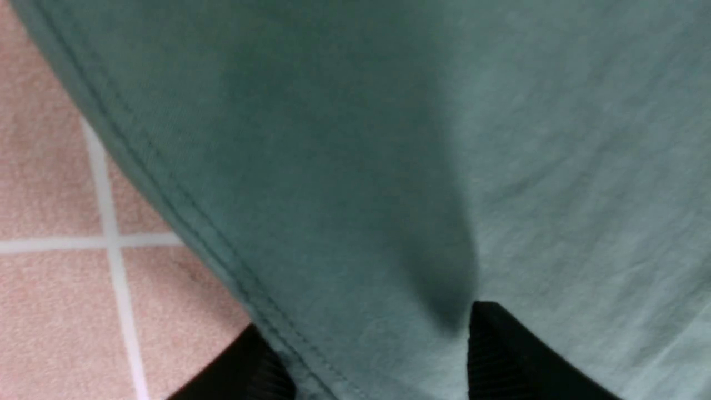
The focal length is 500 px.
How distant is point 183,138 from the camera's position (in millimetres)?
91

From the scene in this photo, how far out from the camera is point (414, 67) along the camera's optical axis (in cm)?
9.3

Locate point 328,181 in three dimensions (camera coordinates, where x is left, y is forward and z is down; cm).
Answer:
(0.8, 10.0, -0.6)

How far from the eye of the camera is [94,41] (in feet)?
0.27

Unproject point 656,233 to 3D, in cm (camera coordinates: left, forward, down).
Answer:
(-7.3, 12.8, 0.6)

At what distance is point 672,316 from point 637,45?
86 millimetres

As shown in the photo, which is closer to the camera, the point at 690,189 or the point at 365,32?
the point at 365,32

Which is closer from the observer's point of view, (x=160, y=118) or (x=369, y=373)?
(x=160, y=118)

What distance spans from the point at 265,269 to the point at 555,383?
0.06m

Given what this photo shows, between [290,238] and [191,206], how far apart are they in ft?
0.07

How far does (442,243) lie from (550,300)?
0.127ft

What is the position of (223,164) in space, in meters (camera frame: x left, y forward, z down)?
(0.027, 0.095, -0.008)

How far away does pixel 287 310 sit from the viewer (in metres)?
0.11

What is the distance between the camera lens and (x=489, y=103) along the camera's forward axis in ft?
0.33

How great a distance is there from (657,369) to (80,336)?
0.540 ft

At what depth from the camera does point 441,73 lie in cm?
9.5

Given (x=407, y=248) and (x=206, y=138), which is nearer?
(x=206, y=138)

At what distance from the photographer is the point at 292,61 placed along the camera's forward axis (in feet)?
0.29

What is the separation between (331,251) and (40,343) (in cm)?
6.5

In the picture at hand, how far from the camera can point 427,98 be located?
0.10 meters

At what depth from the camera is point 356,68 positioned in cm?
9.2
